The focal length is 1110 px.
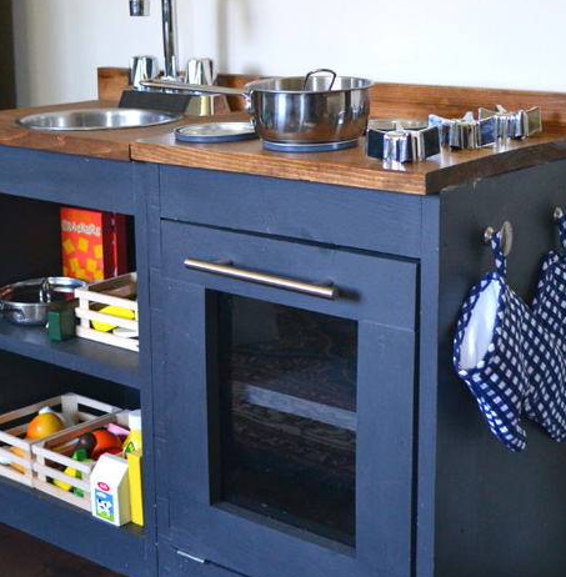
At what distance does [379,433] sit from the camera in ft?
5.21

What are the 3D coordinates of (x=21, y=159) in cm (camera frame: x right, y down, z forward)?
(-48, -24, 203)

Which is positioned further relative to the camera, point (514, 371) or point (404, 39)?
point (404, 39)

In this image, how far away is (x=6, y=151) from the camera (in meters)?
2.06

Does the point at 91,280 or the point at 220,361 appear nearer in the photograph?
the point at 220,361

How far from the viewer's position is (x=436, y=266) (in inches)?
58.4

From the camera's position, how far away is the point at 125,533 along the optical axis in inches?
78.3

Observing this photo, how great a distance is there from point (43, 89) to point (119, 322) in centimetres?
88

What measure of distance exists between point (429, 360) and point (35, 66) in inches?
61.2

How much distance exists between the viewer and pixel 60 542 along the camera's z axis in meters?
2.13

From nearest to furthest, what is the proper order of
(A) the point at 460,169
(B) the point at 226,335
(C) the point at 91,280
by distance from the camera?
(A) the point at 460,169, (B) the point at 226,335, (C) the point at 91,280

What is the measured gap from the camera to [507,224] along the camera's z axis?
5.20ft

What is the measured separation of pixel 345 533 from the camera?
1.69 m

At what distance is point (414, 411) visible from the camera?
1543mm

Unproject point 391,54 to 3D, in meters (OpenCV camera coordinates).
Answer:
(0.20, -0.43, 2.05)

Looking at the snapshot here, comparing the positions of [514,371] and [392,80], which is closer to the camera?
[514,371]

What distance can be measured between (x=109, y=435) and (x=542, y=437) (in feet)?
2.84

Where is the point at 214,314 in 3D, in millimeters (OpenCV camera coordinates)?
(-110, 41, 1784)

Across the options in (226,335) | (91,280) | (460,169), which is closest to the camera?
(460,169)

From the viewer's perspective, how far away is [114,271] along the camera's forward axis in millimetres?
2311

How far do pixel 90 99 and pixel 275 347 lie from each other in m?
1.09

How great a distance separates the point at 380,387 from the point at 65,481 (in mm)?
774

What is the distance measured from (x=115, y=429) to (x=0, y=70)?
1.04 m
